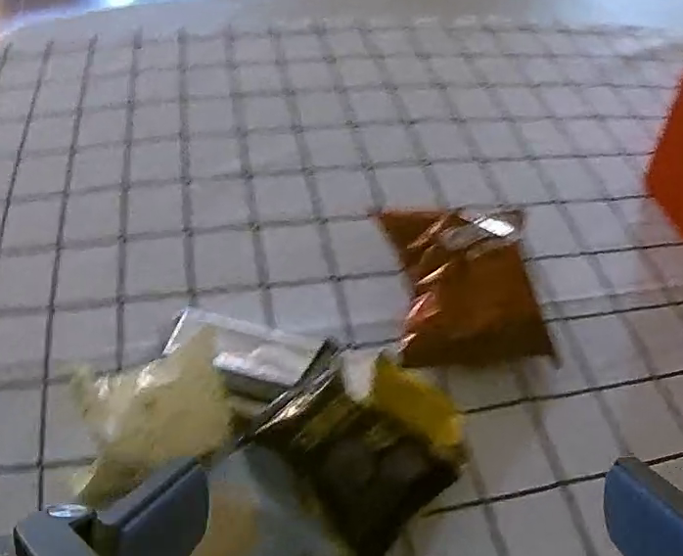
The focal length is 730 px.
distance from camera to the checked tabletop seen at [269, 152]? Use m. 0.48 m
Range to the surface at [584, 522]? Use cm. 30 cm
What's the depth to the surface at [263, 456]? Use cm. 29 cm
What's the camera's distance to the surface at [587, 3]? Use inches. 27 in
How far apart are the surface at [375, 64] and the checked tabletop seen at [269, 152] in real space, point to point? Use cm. 15 cm
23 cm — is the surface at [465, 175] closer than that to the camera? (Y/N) N
